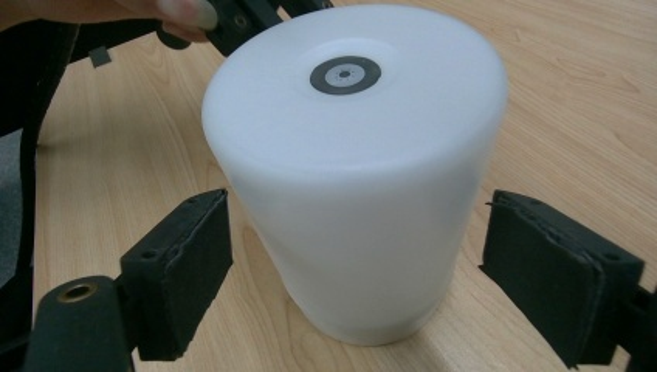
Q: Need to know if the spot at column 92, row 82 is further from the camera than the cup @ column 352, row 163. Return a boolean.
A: True
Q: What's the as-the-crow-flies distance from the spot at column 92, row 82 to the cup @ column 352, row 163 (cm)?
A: I get 41.9 centimeters.
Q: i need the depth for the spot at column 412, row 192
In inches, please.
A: 2.5 inches, roughly.
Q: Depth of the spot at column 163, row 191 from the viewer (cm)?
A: Close to 24.5 centimeters.
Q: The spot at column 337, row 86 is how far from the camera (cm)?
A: Its depth is about 7.6 centimeters.
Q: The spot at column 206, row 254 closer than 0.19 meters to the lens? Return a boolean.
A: True
